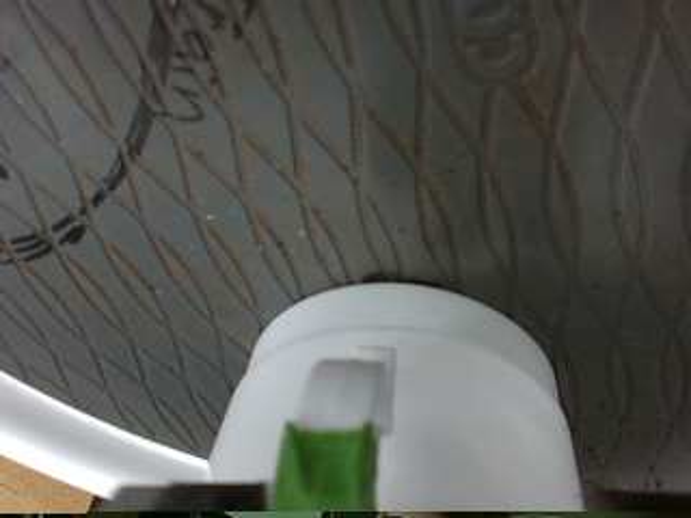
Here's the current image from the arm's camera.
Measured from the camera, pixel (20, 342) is 14.5 cm away.
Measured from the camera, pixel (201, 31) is 9.1 cm away.
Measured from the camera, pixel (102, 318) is 13.6 cm away.
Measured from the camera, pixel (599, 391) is 13.2 cm away.
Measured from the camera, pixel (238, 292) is 12.7 cm away.
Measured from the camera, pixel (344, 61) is 9.2 cm away.
